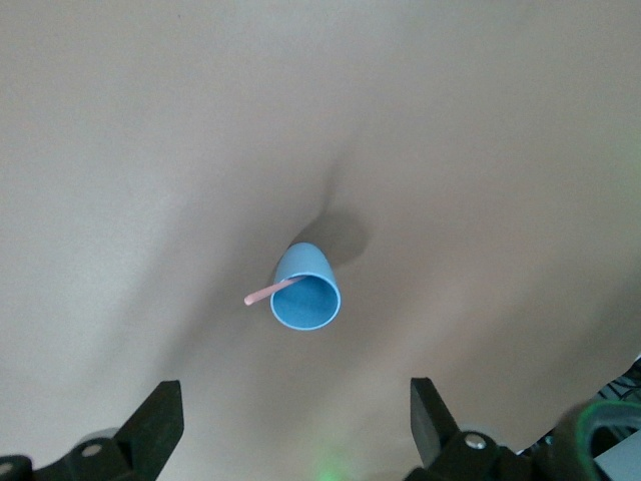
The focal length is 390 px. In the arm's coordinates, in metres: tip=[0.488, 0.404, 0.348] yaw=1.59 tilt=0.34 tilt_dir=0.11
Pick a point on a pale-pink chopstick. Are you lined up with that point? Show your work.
Pale-pink chopstick: at (274, 288)
Spot straight below the gripper: (300, 168)
Gap right in the picture ≈ -0.028 m
Gap up in the picture ≈ -0.083 m
Picture right, in the arm's axes = (cos(yaw), sin(yaw)) = (cos(1.59), sin(1.59)) = (-0.019, 1.000)
Picture up, in the arm's axes = (-sin(yaw), cos(yaw)) = (-1.000, -0.019)
Move = gap right × picture right + gap up × picture up = -0.028 × (-0.019, 1.000) + (-0.083) × (-1.000, -0.019) = (0.084, -0.026) m
Target = tip + move = (0.488, 0.404) + (0.084, -0.026) = (0.572, 0.378) m
Distance to move = √(0.084² + (-0.026)²) = 0.088 m
Lined up (within 0.02 m)? 0.088 ≥ 0.02, so no
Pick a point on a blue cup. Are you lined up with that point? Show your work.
Blue cup: at (305, 306)
Spot straight below the gripper: (300, 168)
Gap right in the picture ≈ 0.001 m
Gap up in the picture ≈ -0.160 m
Picture right, in the arm's axes = (cos(yaw), sin(yaw)) = (cos(1.59), sin(1.59)) = (-0.019, 1.000)
Picture up, in the arm's axes = (-sin(yaw), cos(yaw)) = (-1.000, -0.019)
Move = gap right × picture right + gap up × picture up = 0.001 × (-0.019, 1.000) + (-0.160) × (-1.000, -0.019) = (0.160, 0.004) m
Target = tip + move = (0.488, 0.404) + (0.160, 0.004) = (0.648, 0.408) m
Distance to move = √(0.160² + 0.004²) = 0.160 m
Lined up (within 0.02 m)? 0.160 ≥ 0.02, so no
